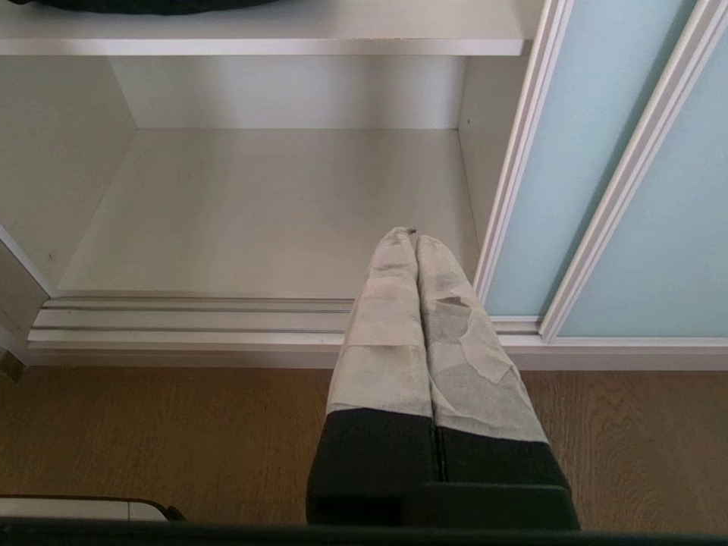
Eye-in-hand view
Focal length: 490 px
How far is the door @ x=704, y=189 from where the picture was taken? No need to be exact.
53 centimeters
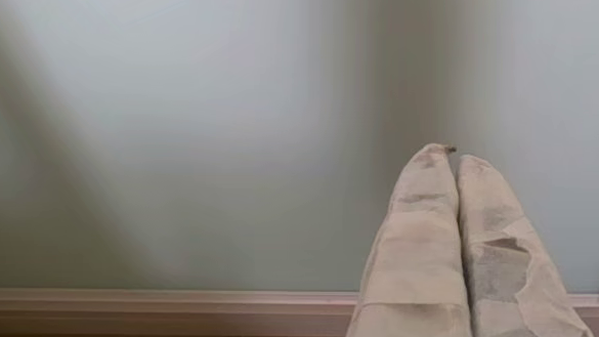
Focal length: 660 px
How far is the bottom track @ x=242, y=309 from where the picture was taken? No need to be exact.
81 centimeters
